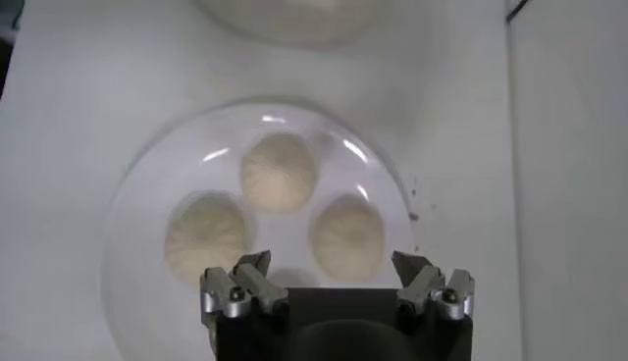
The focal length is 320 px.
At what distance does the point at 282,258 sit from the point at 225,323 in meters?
0.199

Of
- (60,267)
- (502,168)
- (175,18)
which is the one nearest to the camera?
(60,267)

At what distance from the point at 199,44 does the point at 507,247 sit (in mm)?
421

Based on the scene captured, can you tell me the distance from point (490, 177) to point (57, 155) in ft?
1.533

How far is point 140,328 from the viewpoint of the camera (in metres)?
0.303

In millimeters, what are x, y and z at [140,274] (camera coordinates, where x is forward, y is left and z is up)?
(306, 170, -88)

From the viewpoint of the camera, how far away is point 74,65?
31.9 centimetres

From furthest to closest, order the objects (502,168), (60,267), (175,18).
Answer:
(502,168) > (175,18) > (60,267)

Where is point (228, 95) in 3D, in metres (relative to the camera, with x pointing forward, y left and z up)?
(0.341, 0.095, 0.092)

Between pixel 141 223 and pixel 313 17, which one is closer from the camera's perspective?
pixel 141 223

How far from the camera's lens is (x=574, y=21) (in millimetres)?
354

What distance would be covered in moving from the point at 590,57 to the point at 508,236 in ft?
0.687

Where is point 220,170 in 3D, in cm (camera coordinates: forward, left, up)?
(32.8, 9.9, 1.2)

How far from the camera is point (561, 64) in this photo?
36.5 centimetres

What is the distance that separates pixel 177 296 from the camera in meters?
0.312

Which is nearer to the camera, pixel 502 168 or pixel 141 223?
pixel 141 223

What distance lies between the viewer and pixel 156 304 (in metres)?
0.307

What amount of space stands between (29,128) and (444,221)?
17.21 inches

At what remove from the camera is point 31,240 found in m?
0.296

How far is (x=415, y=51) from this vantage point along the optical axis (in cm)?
38.8

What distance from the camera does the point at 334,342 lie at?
0.402ft

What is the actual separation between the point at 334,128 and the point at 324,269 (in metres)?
0.151

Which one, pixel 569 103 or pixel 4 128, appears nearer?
pixel 4 128
